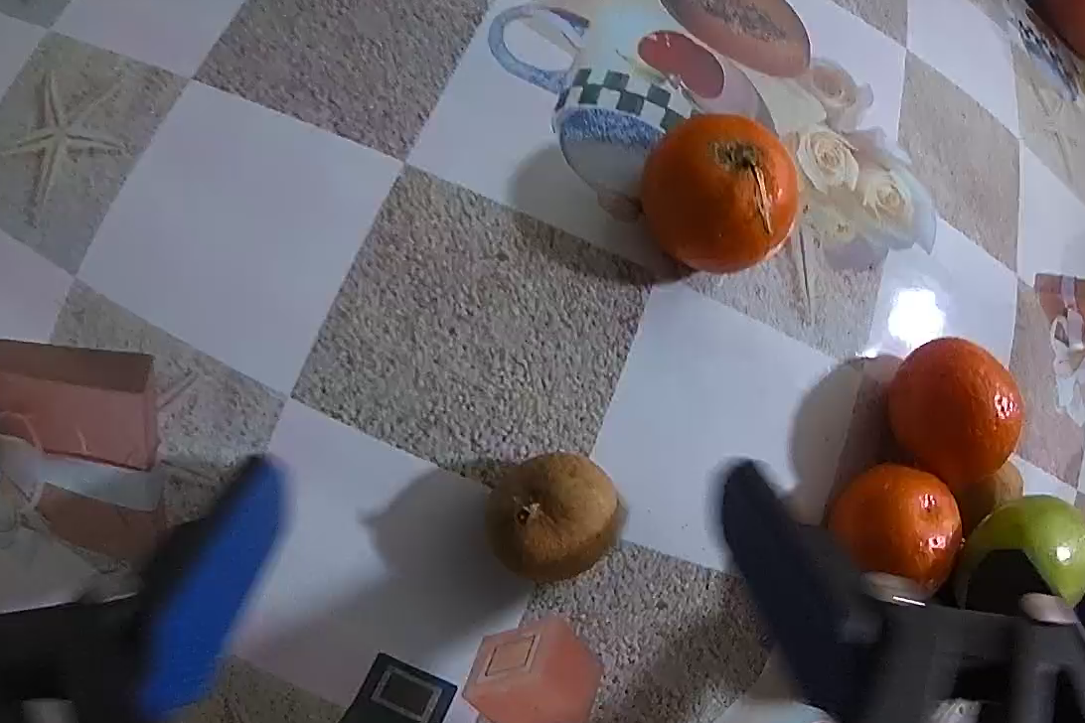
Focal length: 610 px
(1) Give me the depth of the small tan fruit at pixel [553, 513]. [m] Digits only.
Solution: 0.107
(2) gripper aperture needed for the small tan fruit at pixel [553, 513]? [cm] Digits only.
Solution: 2.6
